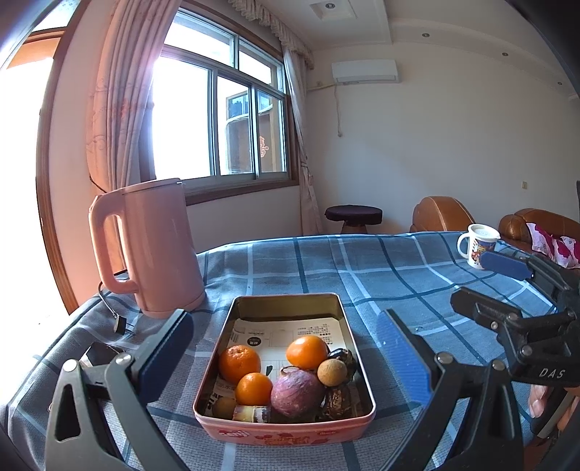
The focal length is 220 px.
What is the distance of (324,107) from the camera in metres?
2.28

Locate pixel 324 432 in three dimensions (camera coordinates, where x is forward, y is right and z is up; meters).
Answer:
(0.125, 0.032, -0.142)

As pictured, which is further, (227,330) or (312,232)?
(312,232)

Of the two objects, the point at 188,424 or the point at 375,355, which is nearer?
the point at 188,424

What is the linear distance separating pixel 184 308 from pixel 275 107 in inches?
93.63

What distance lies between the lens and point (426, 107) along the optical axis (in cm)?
173.9

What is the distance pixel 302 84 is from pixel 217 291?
2.53 meters

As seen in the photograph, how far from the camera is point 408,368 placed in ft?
0.23

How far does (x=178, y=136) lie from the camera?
113.8cm

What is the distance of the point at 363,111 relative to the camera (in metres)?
2.11

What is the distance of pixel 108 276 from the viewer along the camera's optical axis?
262 millimetres

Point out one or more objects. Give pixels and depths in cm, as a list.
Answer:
- purple fruit (296,391): 15.5 cm
- pink kettle (152,246): 31.0 cm
- tin (357,366): 18.8 cm
- bench (354,213): 205.4 cm

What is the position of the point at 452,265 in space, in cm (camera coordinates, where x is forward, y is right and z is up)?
(44.6, 43.3, -4.5)

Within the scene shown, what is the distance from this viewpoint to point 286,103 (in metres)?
2.09

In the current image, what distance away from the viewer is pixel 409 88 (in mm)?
1741

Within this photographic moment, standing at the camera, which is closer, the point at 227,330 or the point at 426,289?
the point at 227,330

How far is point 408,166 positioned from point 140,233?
102.33 inches

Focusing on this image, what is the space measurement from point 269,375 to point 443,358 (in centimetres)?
20.9
